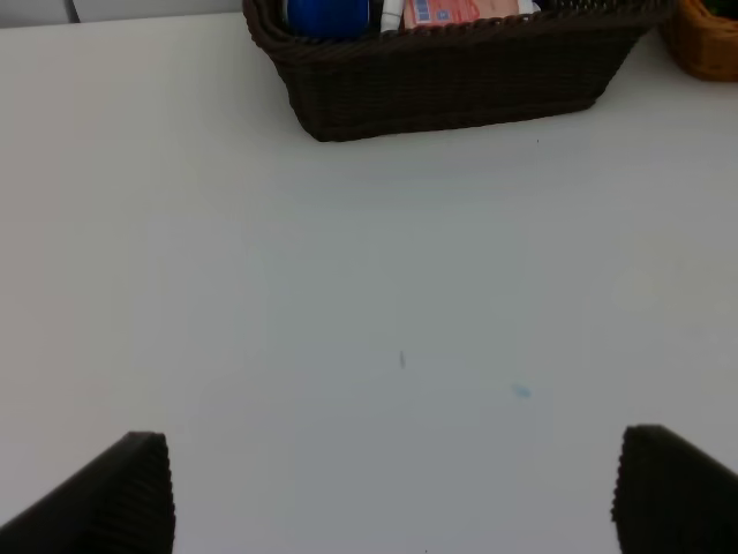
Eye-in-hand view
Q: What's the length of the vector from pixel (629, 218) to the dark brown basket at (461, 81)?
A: 14.5cm.
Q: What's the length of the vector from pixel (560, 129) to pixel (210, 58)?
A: 28.7cm.
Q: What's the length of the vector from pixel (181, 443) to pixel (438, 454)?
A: 13.4cm.
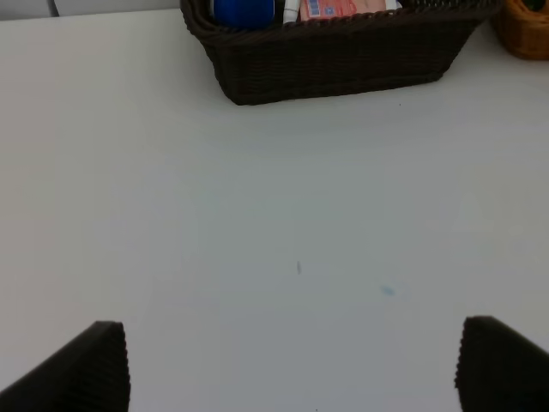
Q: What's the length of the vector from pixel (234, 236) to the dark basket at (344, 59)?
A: 19.3cm.
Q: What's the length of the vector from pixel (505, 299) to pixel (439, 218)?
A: 8.1cm.
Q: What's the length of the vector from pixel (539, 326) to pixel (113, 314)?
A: 30.0cm.
